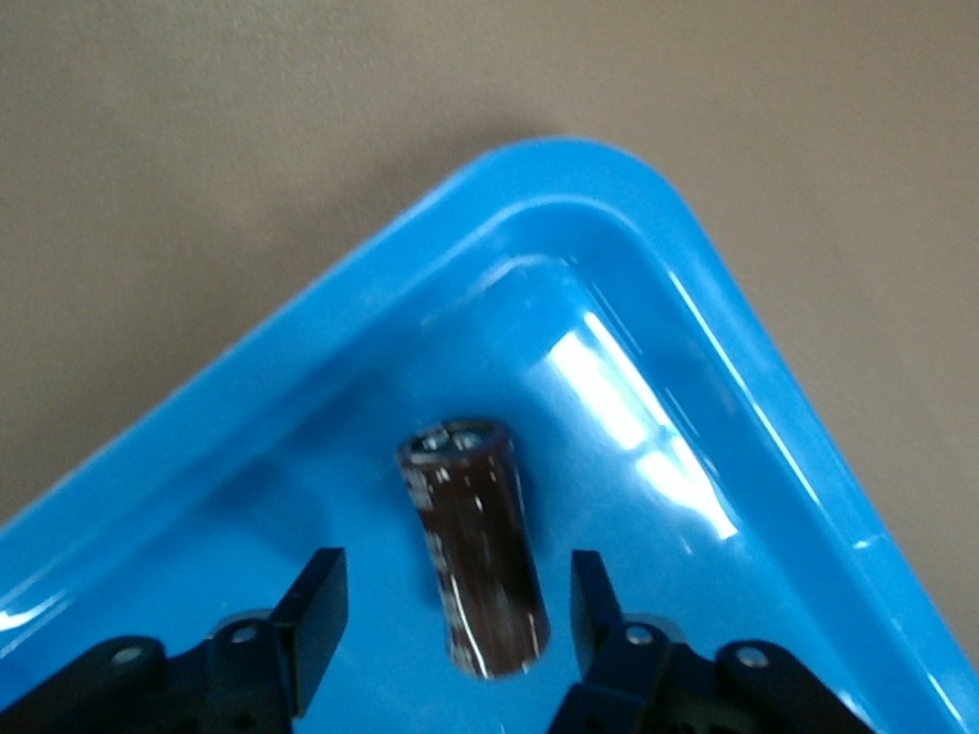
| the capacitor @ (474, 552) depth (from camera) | 142 mm |
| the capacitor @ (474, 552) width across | 24 mm |
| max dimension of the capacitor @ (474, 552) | 67 mm |
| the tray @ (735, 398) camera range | 139 mm |
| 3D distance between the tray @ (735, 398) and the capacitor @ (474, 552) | 72 mm |
